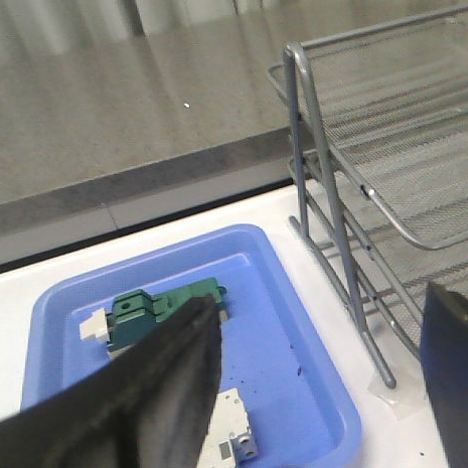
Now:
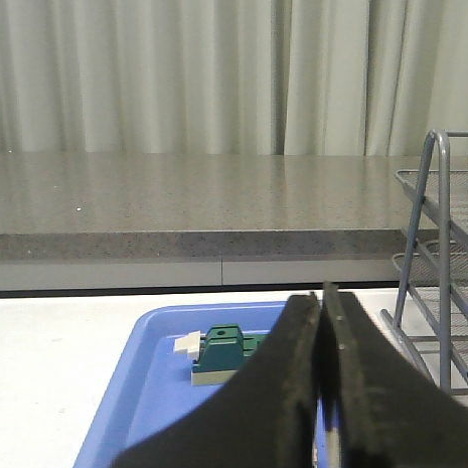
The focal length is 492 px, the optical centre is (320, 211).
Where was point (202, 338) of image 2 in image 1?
[109, 314]
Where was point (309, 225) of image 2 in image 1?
[192, 144]
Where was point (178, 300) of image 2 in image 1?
[75, 260]
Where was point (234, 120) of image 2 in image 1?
[72, 5]
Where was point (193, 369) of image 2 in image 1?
[109, 349]
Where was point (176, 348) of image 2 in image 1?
[83, 335]
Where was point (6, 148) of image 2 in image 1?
out of view
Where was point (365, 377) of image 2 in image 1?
on the gripper
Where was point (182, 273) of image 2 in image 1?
[68, 230]
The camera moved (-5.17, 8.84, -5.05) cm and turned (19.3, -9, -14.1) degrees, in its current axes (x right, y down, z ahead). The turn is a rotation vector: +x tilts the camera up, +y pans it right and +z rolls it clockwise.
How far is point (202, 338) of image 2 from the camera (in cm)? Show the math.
In image 1: (109, 314)
Lens distortion: small
Corrected for the turn = (109, 314) rotated by (-19.3, 9, 14.1) degrees = (136, 442)
Disparity in y = 442 − 338 = 104 px
Pixels from centre = 442 − 211 = 231 px
Depth = (focal length × move down − pixels from centre × move ahead) ÷ disparity = (492 × 8.84 − 231 × (-5.05)) ÷ 104 = (4349.28 − (-1166.55)) ÷ 104 = 5515.83 ÷ 104 = 53.0 cm
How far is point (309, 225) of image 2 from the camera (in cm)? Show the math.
In image 1: (192, 144)
Lens distortion: small
Corrected for the turn = (192, 144) rotated by (-19.3, 9, 14.1) degrees = (271, 290)
Disparity in y = 290 − 225 = 65 px
Pixels from centre = 290 − 211 = 79 px
Depth = (focal length × move down − pixels from centre × move ahead) ÷ disparity = (492 × 8.84 − 79 × (-5.05)) ÷ 65 = (4349.28 − (-398.95)) ÷ 65 = 4748.23 ÷ 65 = 73.0 cm
